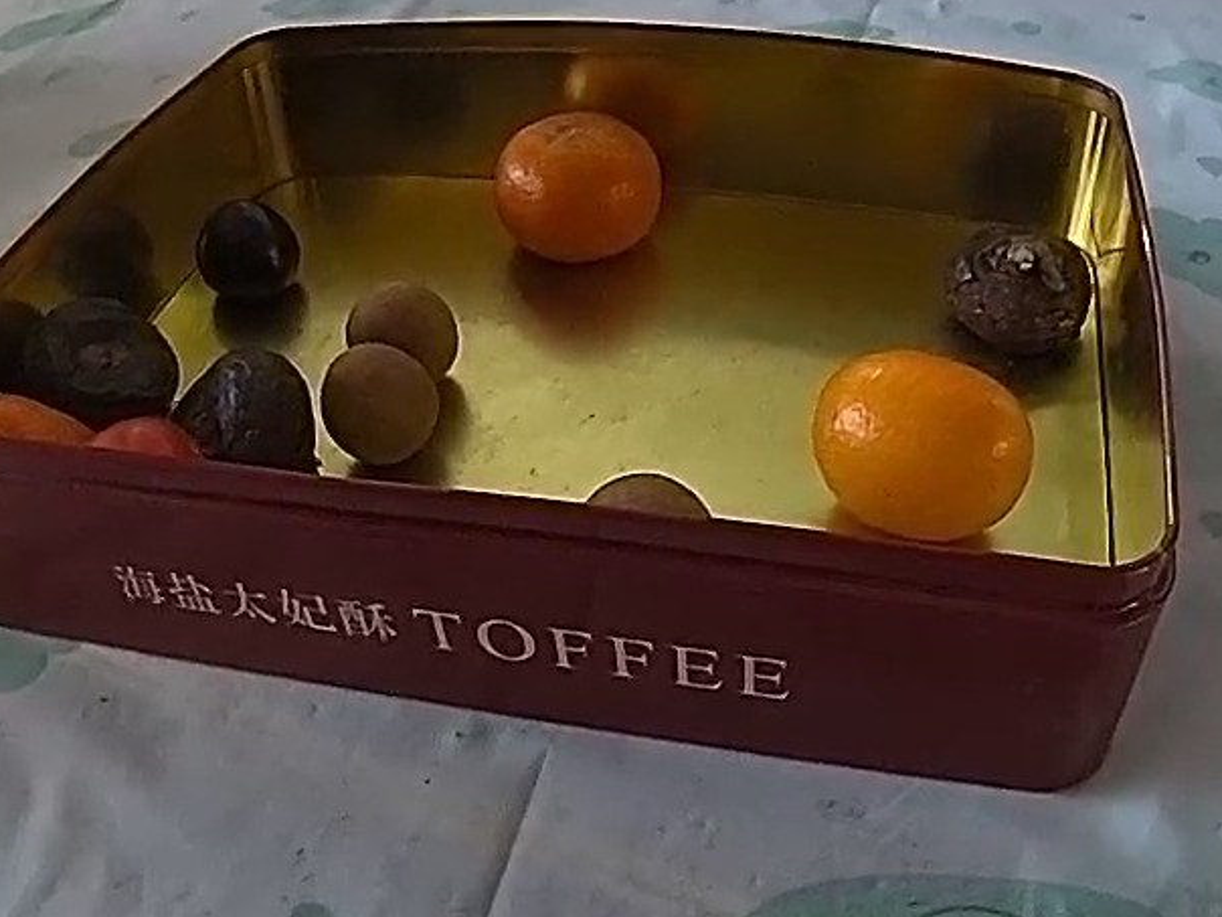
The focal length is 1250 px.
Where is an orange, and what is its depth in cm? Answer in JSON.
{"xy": [915, 440], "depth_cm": 21.8}
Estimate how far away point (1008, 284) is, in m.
0.27
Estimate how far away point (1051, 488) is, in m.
0.25
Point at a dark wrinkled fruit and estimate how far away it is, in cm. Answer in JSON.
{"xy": [253, 411], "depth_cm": 22.2}
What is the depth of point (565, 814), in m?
0.20
